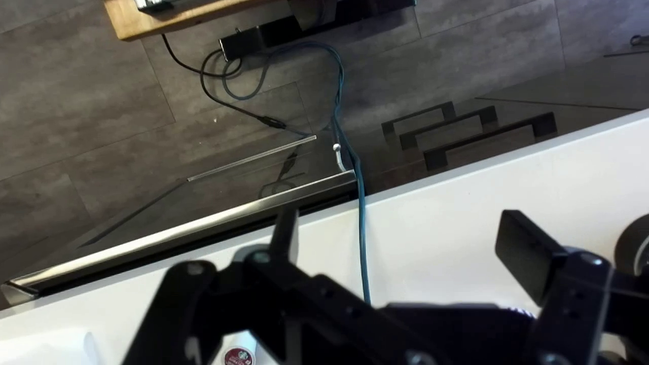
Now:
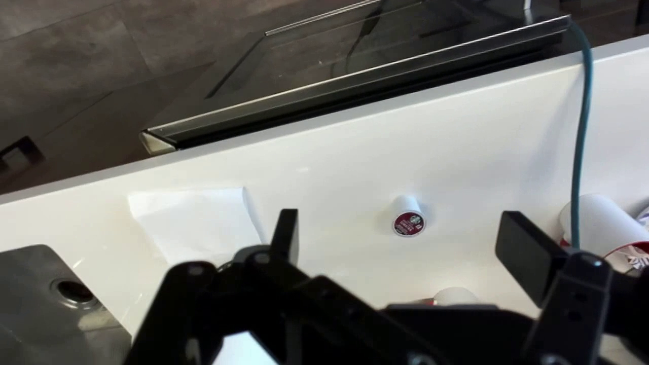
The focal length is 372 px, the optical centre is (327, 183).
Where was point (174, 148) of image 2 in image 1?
[34, 297]
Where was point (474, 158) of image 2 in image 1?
hidden
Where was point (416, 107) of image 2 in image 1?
[232, 249]
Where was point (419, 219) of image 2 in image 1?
[246, 354]
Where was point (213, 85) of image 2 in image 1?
[98, 234]
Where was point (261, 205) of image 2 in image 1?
[109, 348]
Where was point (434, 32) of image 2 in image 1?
[275, 183]
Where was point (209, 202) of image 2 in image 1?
[54, 349]
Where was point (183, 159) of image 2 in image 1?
[33, 308]
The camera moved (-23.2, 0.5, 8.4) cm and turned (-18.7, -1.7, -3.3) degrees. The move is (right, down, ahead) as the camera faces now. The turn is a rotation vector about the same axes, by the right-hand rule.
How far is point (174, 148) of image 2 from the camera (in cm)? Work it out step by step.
Match in image 1: (34, 297)
Lens distortion: small
Without the rotation = (34, 297) rotated by (18.7, 1.7, 3.3) degrees = (59, 156)
Shift in x = 59 - 174 = -115 px
Pixels from centre = 59 - 327 = -268 px
Depth = (focal length * move right - pixels from centre * move ahead) / shift = (372 * (-23.2) - (-268) * 8.4) / (-115) = (-8630.4 - (-2251.2)) / (-115) = -6379.2 / (-115) = 55.5 cm
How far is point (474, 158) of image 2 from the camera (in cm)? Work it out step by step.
Match in image 1: hidden, so can't triangulate
Estimated depth ≈ 49.8 cm
